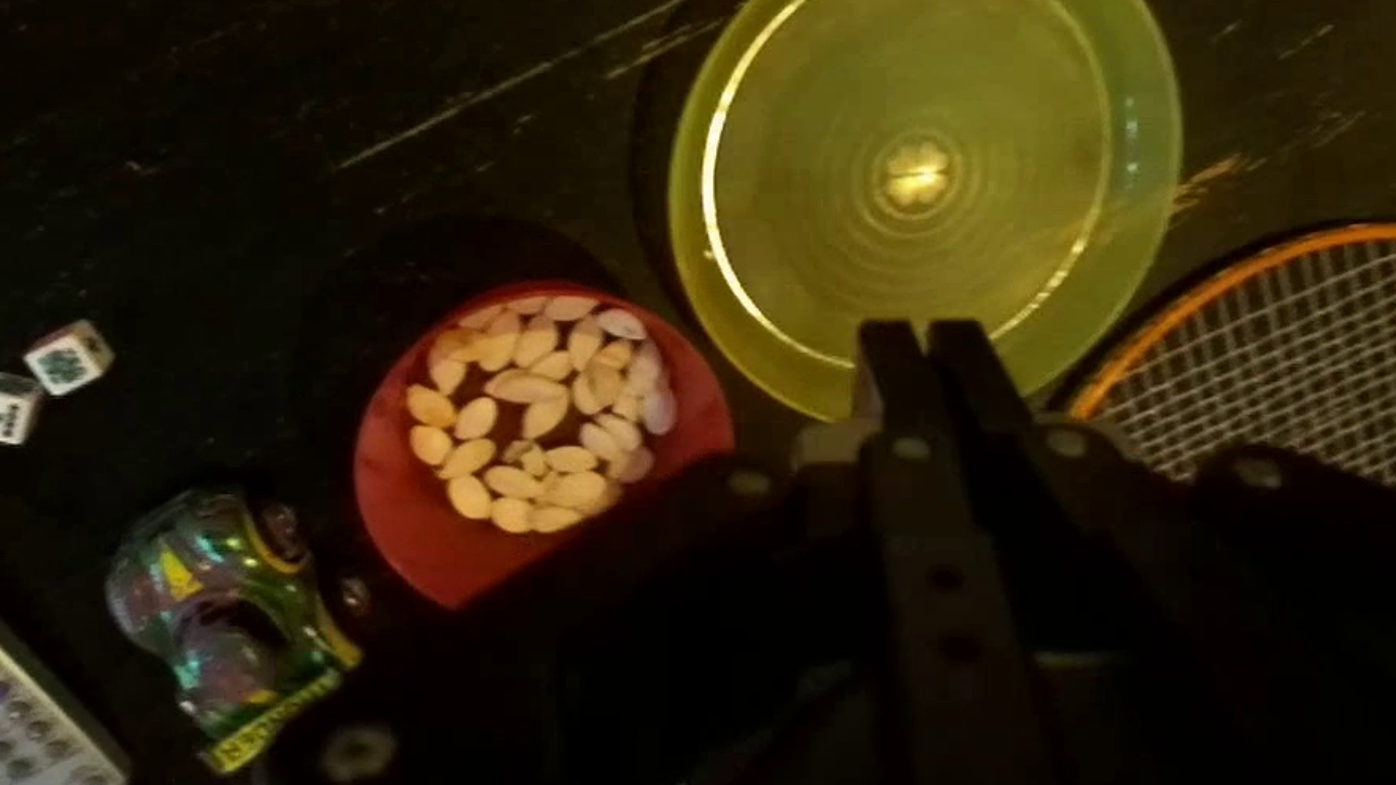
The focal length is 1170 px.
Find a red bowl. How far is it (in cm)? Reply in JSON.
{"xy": [450, 553], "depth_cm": 38.7}
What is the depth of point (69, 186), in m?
0.356
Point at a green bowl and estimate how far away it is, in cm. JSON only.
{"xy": [931, 140], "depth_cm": 41.0}
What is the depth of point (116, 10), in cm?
34.4
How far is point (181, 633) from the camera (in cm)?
36.7
